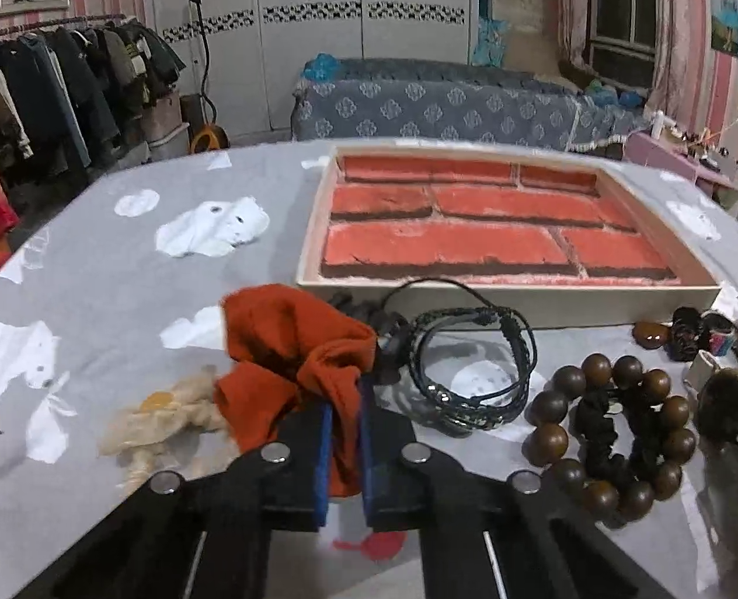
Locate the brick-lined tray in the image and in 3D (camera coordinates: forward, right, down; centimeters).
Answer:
(498, 242), at (27.9, 10.6, -4.6)

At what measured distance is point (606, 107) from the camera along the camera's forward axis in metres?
1.38

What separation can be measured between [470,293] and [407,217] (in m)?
0.14

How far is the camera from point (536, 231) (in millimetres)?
293

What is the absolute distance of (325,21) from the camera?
246.7cm

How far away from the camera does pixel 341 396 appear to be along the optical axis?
3.84 inches

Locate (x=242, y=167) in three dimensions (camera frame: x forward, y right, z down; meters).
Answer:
(0.402, -0.154, -0.162)

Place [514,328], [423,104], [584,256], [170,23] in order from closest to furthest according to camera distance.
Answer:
[514,328] < [584,256] < [423,104] < [170,23]

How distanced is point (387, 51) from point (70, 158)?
276.1 centimetres

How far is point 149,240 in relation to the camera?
0.28 meters

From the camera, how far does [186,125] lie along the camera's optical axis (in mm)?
2486

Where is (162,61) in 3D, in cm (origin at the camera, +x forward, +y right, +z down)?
(163.9, -129.7, -152.8)

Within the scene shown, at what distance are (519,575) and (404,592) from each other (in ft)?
0.27

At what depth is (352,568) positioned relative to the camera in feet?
0.36

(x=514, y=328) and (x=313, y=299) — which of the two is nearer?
(x=313, y=299)

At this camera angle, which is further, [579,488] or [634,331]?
[634,331]

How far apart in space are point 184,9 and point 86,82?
203.9 cm

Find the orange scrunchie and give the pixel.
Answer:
(295, 350)

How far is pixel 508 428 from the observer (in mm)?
158
